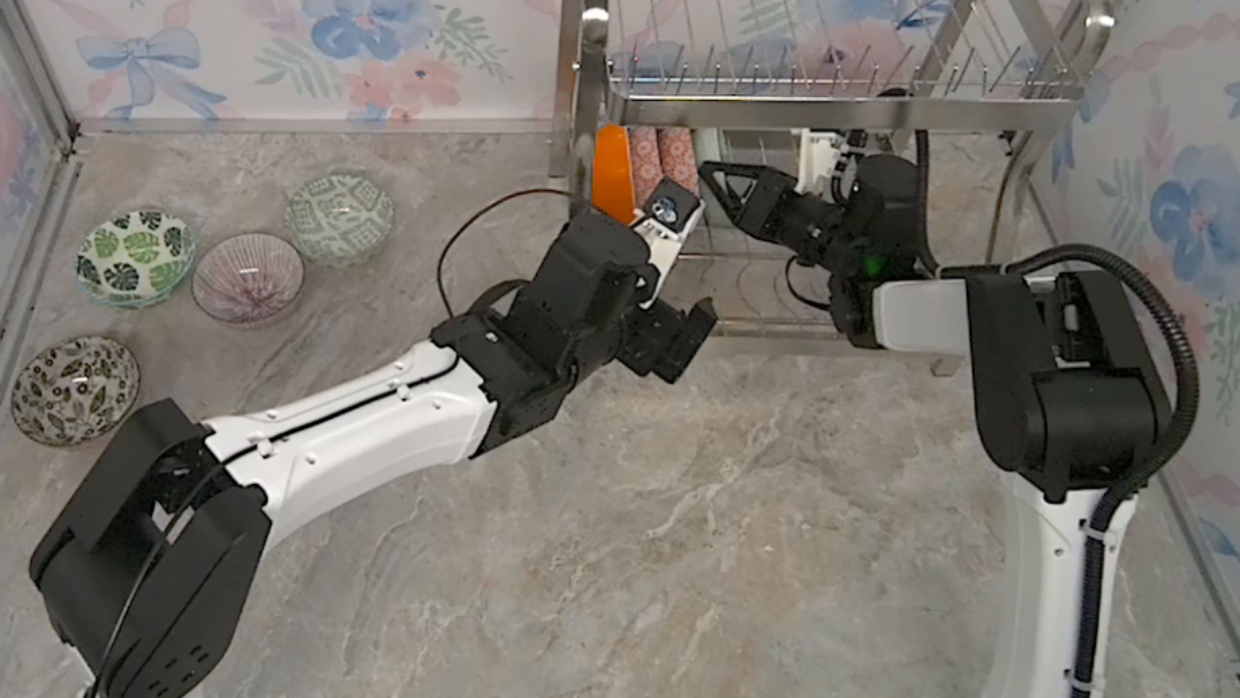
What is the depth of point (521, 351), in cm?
65.7
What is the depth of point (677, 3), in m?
1.140
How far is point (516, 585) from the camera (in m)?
0.882
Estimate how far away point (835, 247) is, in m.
0.924
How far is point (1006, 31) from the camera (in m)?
0.846
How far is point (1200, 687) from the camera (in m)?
0.830
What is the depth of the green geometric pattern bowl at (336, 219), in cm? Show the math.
Real span ≈ 11.4 cm
Endpoints: (300, 182), (373, 256)
Span in the image = √((373 − 300)² + (256 − 182)²) = 104 px
Focal length ≈ 1010 px
Distance from the camera = focal length × real span ÷ span in the image = 1010 × 11.4 ÷ 104 = 110.7 cm
